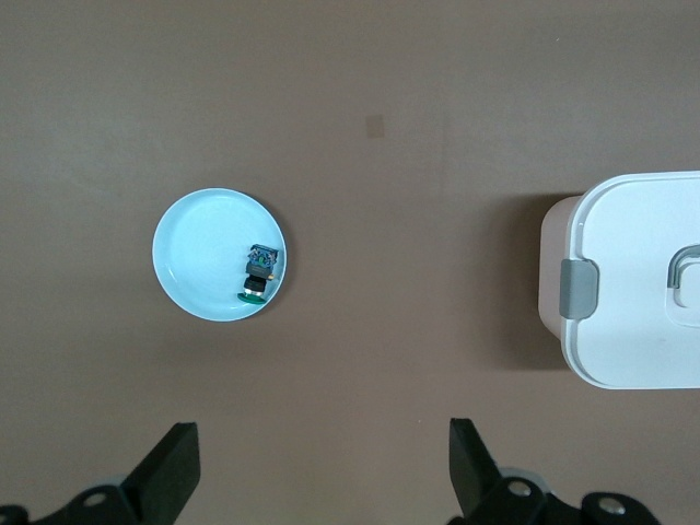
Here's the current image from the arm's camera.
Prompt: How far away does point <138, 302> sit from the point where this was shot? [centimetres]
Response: 61.0 centimetres

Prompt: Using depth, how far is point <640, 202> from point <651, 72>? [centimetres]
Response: 25.1 centimetres

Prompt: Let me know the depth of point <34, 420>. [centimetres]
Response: 63.9 centimetres

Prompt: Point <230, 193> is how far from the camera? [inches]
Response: 22.5 inches

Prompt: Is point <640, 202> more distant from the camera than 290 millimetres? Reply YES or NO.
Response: YES

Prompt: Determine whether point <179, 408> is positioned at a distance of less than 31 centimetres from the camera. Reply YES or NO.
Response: NO

